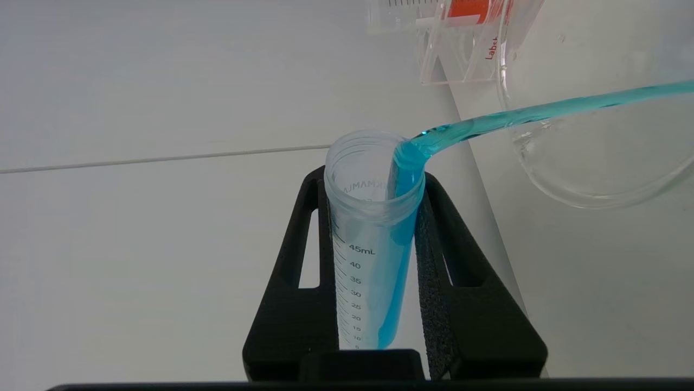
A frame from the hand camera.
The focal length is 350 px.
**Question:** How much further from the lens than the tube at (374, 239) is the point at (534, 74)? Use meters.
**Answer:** ~0.17 m

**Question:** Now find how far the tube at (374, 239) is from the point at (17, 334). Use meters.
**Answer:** ~0.40 m

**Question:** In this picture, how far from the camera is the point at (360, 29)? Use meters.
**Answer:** ~0.54 m

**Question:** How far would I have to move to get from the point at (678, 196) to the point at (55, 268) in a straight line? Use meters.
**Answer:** ~0.51 m

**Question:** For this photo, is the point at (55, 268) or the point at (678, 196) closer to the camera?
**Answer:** The point at (678, 196)

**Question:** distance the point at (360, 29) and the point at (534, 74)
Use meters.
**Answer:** ~0.32 m

